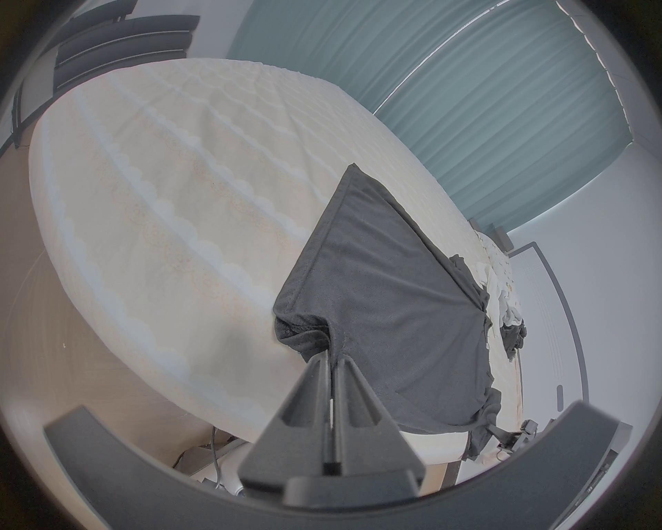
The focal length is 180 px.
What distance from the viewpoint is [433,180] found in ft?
3.166

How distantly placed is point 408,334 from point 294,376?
15.2cm

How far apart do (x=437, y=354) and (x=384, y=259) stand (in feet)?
0.544

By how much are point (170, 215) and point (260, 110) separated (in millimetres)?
262

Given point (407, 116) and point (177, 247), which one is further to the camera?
point (407, 116)

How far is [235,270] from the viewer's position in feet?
0.421

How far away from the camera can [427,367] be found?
0.657 feet

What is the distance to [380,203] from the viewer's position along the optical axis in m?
0.315

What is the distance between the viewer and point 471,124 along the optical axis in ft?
3.024

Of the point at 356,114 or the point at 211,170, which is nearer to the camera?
the point at 211,170

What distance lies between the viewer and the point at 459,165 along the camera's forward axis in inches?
46.98

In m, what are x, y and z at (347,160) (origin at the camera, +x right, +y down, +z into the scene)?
(0.032, -0.208, 0.325)

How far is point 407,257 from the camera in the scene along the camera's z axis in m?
0.289

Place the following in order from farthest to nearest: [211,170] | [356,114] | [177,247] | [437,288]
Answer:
[356,114]
[437,288]
[211,170]
[177,247]

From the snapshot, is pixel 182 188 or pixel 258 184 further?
pixel 258 184

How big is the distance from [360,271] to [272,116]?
0.305 meters

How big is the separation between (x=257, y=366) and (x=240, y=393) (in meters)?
0.023

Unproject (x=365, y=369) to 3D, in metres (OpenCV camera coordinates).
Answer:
(0.032, 0.097, 0.150)

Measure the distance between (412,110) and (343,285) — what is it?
1.615m

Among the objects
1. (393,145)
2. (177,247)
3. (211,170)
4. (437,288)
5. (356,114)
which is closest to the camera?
(177,247)

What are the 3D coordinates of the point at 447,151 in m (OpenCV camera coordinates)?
(0.964, -0.931, 1.156)

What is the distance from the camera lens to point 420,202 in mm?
500

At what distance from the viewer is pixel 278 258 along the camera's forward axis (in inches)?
6.09
